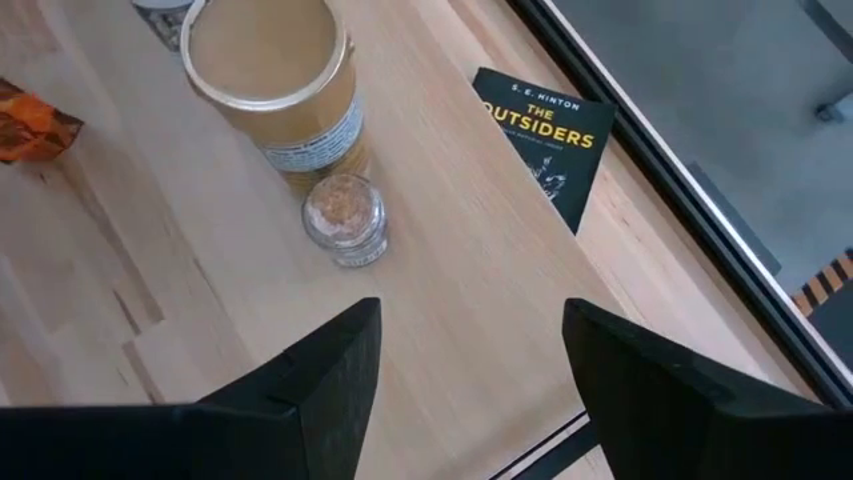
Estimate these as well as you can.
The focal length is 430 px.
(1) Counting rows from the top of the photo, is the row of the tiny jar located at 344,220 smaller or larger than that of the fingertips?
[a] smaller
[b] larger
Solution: a
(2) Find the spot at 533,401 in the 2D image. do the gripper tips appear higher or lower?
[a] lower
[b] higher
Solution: b
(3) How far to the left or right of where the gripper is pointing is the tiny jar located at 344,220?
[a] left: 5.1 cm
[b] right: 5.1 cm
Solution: a
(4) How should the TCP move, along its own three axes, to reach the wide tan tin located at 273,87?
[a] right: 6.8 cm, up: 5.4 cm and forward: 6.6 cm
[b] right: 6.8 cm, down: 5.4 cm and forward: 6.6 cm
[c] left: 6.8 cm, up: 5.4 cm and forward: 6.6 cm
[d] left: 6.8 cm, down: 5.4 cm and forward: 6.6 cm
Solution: c
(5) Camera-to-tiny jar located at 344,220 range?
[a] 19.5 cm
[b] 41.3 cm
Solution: a
